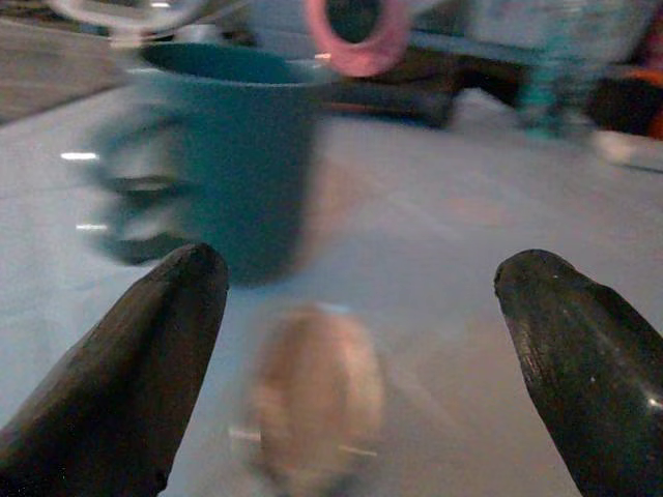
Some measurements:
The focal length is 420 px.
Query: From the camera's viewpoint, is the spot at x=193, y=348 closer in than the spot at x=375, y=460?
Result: Yep.
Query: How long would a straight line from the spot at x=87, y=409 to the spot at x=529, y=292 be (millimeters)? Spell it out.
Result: Eighty millimetres.
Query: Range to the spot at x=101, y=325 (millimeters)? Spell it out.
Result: Sixty-six millimetres.
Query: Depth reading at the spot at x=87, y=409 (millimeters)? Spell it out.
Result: Fifty-five millimetres.
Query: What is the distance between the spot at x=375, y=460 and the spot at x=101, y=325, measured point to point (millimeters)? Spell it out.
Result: One hundred two millimetres.
